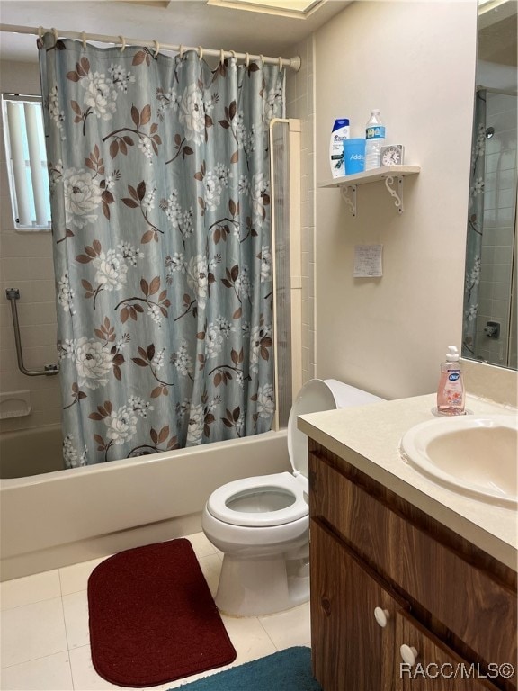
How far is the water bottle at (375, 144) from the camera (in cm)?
176.3
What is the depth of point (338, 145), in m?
1.90
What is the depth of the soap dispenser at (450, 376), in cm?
137.2
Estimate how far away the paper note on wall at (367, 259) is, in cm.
198.2
